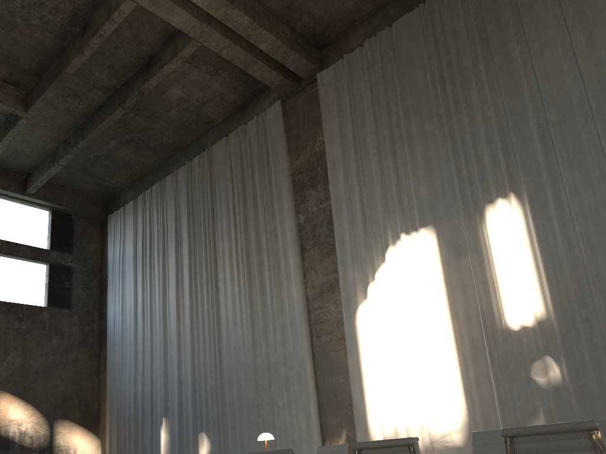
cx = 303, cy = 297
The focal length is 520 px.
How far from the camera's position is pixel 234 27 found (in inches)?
390

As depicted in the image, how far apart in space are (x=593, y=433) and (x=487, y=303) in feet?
19.6

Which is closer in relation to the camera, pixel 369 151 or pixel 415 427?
pixel 415 427

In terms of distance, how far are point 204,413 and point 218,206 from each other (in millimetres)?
4988

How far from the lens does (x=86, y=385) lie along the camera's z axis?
15371mm

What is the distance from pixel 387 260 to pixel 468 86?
3201mm

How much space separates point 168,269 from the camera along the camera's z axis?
13.9m

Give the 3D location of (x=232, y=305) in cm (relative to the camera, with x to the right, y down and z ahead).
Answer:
(-160, 20, 1185)

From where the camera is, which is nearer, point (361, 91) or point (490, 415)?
point (490, 415)

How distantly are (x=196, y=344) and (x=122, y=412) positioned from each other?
3.54m

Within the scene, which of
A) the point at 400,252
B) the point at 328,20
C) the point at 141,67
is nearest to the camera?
the point at 400,252

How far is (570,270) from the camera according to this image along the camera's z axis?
283 inches

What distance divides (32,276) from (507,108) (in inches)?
1534

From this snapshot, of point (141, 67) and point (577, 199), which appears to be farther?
point (141, 67)

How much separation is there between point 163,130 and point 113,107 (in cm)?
179

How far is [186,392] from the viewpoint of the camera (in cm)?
1252

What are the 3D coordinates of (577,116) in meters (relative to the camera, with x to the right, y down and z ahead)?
(3.94, -2.60, 7.45)

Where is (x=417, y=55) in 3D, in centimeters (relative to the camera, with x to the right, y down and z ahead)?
(209, -441, 950)

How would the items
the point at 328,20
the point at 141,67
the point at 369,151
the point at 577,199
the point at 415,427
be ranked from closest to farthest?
the point at 577,199, the point at 415,427, the point at 369,151, the point at 328,20, the point at 141,67

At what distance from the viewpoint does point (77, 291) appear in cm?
1592

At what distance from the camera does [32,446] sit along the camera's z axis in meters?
13.9

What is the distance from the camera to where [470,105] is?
8657 mm

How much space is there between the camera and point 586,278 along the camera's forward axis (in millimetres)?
7125
